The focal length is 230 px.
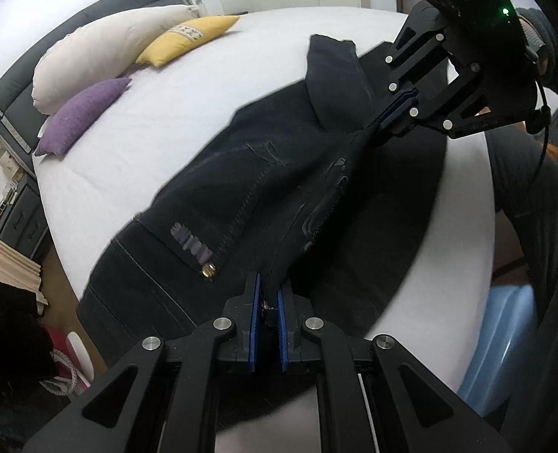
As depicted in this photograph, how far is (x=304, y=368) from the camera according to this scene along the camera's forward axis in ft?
0.22

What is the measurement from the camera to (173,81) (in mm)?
615

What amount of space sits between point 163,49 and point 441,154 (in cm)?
114.5

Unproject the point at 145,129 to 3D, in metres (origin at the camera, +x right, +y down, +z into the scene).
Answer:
(-0.320, -0.233, 0.451)

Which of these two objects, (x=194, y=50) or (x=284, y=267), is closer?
(x=284, y=267)

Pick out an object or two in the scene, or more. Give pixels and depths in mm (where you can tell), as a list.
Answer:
- yellow pillow [188,38]: 725 mm
- purple pillow [83,113]
- dark headboard [5,90]
- white bed [169,101]: 515 mm
- blue bin [498,337]
- white pillow [98,53]

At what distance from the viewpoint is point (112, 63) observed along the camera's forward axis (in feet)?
2.24

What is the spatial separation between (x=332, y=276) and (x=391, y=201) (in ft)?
0.30

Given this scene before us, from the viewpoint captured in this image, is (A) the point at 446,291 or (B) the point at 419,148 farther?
(B) the point at 419,148

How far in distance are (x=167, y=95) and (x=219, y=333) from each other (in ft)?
2.33

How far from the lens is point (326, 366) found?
0.06m

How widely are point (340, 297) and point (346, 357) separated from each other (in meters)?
0.10

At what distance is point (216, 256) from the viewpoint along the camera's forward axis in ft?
0.53

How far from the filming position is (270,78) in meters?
0.46

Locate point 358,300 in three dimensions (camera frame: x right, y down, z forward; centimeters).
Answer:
(6.1, 5.6, 16.2)

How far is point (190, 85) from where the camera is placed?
548 millimetres

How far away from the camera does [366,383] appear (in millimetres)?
63

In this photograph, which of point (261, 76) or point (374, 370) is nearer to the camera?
point (374, 370)
